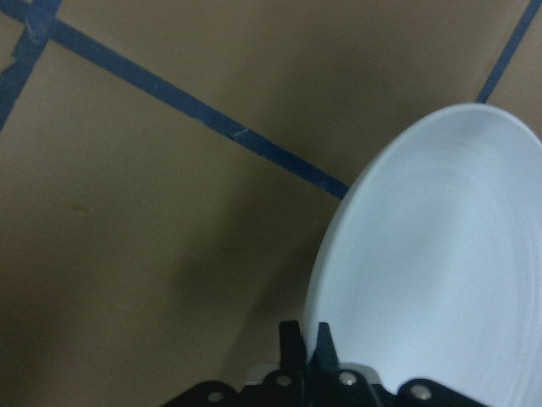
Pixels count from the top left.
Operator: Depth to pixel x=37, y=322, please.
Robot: 0.195 m
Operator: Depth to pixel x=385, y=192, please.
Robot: 0.201 m
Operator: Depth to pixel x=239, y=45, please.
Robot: 0.199 m
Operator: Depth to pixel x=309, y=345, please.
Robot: 0.142 m
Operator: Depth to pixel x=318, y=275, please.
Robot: 0.172 m
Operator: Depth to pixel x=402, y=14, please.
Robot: 0.227 m
